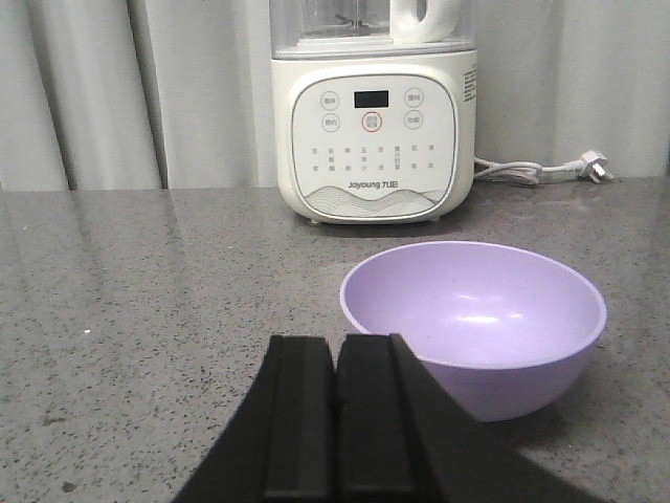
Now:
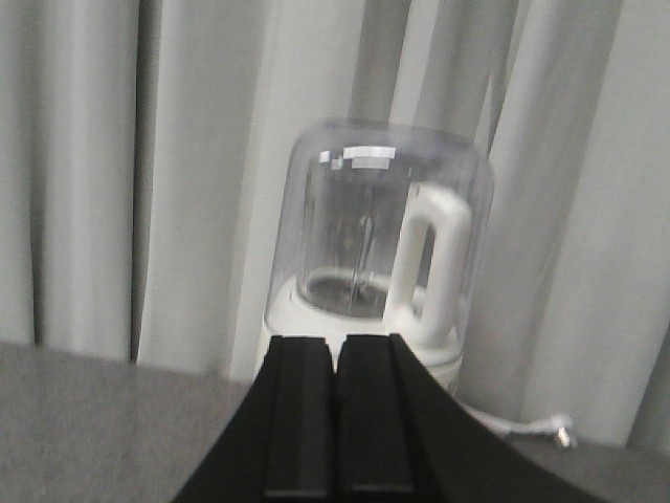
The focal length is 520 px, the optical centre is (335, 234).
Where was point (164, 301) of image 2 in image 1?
[181, 118]
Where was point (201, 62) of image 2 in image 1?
out of view
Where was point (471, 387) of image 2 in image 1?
[497, 146]
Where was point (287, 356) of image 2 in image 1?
on the gripper
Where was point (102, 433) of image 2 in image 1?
[145, 227]
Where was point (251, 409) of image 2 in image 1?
on the gripper
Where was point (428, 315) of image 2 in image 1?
[432, 7]
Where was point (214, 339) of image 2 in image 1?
[236, 152]
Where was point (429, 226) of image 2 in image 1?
out of view
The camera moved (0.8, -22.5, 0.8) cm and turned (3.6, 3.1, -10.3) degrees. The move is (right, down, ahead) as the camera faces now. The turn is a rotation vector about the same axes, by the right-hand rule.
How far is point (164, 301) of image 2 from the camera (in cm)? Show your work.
Same point in image 1: (181, 118)
Lens distortion: small
Corrected for the turn = (181, 118) rotated by (-3.6, -3.1, 10.3) degrees = (173, 122)
Disparity in y = 122 − 301 = -179 px
Pixels from centre = 122 − 234 = -112 px
Depth = (focal length × move down − pixels from centre × move ahead) / disparity = (520 × (-22.5) − (-112) × 0.8) / (-179) = (-11700 − (-89.6)) / (-179) = -11610.4 / (-179) = 64.9 cm
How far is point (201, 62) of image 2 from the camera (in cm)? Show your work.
Same point in image 1: out of view, so can't triangulate
Estimated depth ≈ 57.4 cm
